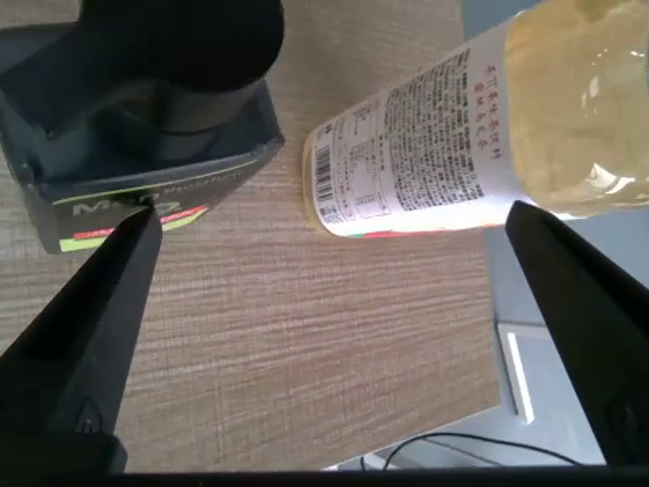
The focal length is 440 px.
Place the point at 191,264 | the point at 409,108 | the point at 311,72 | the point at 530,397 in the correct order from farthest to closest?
the point at 530,397
the point at 311,72
the point at 191,264
the point at 409,108

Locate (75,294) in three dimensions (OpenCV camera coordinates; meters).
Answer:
(-0.049, 0.010, 0.083)

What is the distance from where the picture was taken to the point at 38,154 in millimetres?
82

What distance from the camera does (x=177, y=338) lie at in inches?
7.42

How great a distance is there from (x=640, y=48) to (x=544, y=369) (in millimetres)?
1669

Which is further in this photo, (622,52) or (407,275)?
(407,275)

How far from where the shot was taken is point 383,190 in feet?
0.557

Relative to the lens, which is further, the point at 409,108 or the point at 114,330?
the point at 409,108

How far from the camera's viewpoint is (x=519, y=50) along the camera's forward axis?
12.0 cm

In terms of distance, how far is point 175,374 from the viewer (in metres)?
0.187

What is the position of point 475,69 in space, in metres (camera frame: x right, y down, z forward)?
(0.044, -0.051, 0.131)

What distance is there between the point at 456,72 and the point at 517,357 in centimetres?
155.0

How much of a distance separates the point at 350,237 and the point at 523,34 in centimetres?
12.0

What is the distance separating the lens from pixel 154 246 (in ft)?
0.376

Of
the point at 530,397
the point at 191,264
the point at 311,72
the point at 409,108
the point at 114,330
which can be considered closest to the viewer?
the point at 114,330

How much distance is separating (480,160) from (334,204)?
8.1cm

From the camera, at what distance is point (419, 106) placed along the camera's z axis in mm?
150

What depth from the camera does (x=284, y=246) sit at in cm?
22.0

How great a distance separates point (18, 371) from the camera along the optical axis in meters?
0.067

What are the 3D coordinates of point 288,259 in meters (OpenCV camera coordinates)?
(-0.019, 0.008, 0.220)

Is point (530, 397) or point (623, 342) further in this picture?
point (530, 397)

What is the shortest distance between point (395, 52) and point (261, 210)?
0.434 ft
